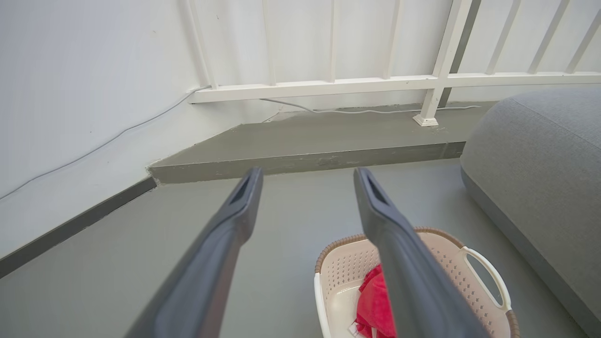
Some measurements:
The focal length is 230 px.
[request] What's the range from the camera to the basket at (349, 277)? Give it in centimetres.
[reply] roughly 48.7 cm
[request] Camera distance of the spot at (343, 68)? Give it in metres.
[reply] roughly 0.966 m
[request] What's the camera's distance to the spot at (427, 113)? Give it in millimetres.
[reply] roughly 874 mm
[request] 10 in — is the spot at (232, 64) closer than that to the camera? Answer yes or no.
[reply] no
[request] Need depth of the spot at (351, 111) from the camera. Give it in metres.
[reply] roughly 1.000 m
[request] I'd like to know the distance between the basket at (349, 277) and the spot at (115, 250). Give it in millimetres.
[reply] roughly 596 mm
